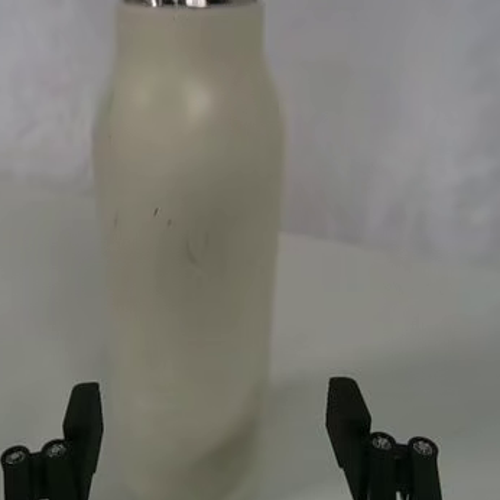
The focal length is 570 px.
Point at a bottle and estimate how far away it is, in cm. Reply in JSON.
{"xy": [190, 132], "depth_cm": 16.6}
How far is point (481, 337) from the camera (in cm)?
35.0
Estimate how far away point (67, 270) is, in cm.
42.7
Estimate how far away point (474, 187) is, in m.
0.484
